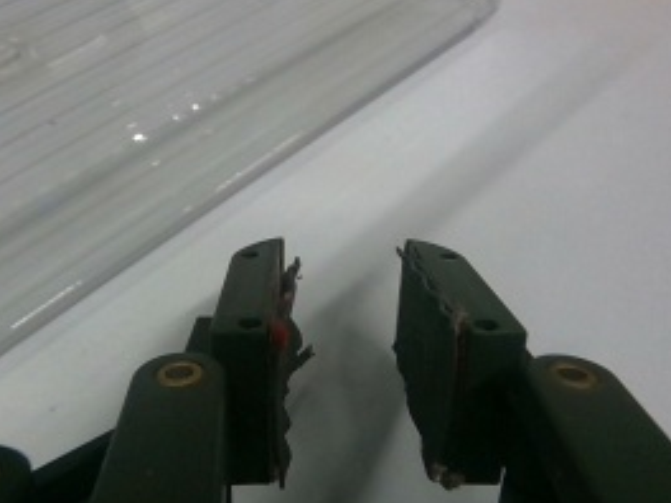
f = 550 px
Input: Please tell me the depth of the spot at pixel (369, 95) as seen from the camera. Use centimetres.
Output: 15.8
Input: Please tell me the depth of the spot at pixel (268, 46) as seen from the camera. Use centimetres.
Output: 16.8
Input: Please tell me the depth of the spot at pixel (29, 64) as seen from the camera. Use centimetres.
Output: 15.3
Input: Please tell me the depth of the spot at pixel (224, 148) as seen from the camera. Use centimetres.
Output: 14.5
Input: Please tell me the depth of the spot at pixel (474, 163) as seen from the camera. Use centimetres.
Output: 14.7
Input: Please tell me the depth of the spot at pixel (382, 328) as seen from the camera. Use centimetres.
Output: 11.8
